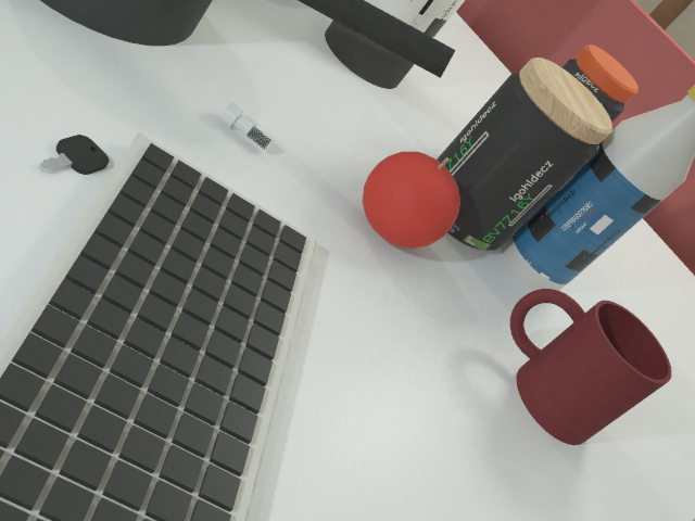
* **the key @ (76, 156) depth estimate (cm):** 46
* **the bolt @ (244, 126) depth from viewpoint (cm):** 58
* **estimated depth of the jar @ (521, 151) (cm):** 61
* **distance from camera to the mug @ (586, 367) (cm):** 53
* **estimated 3D distance, the bolt @ (244, 126) to the key @ (76, 156) (cm):** 14
* **the surface at (174, 289) depth (cm):** 42
